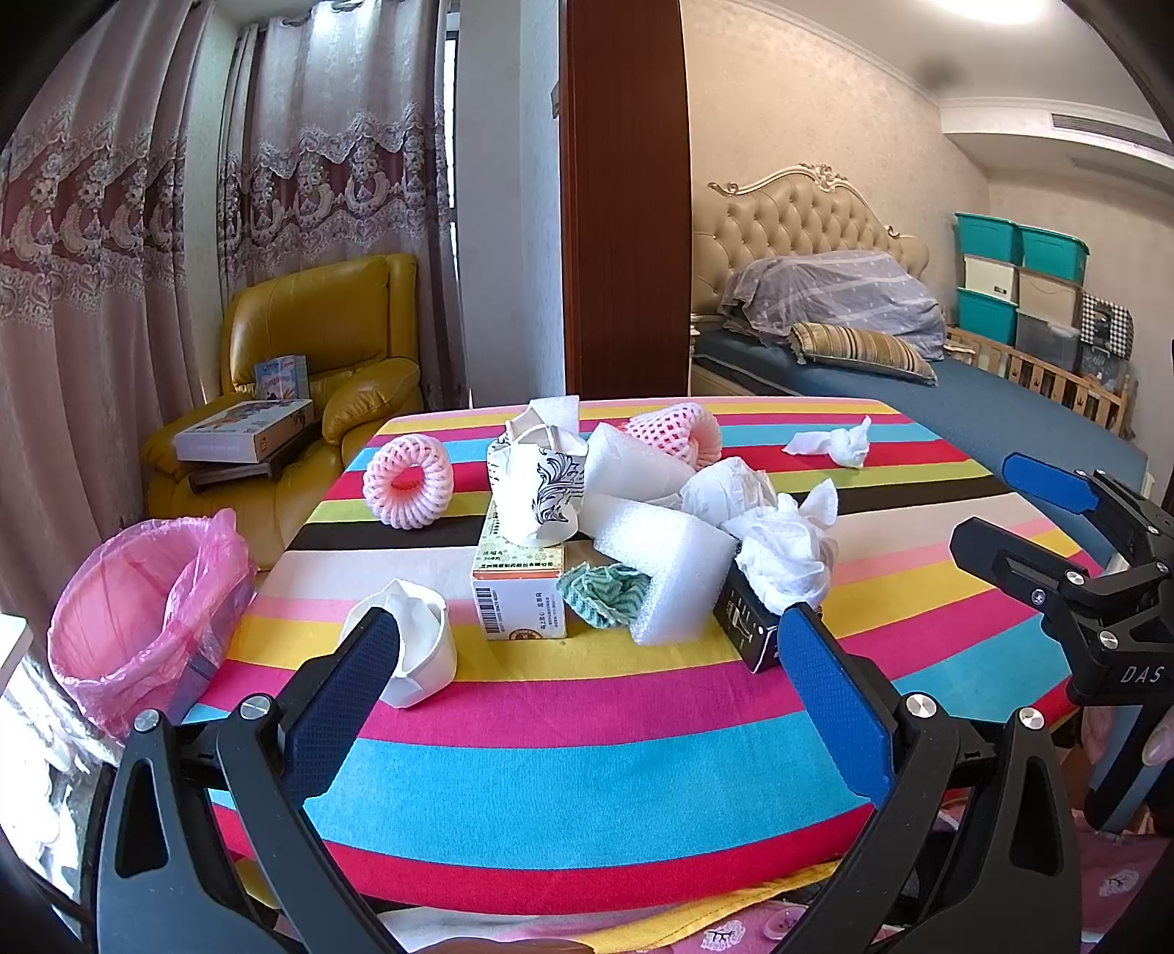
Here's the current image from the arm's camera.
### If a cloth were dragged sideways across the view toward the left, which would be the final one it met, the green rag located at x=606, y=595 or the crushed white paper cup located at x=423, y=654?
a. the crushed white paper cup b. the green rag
a

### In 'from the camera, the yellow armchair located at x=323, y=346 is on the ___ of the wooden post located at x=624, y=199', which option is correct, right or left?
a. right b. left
b

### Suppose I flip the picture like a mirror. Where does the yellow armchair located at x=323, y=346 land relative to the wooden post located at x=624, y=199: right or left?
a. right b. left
a

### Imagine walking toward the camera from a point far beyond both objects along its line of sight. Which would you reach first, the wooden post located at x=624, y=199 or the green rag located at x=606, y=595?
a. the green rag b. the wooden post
b

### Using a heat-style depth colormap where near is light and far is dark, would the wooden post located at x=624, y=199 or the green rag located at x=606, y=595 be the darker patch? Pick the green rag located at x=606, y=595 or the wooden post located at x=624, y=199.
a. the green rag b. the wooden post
b

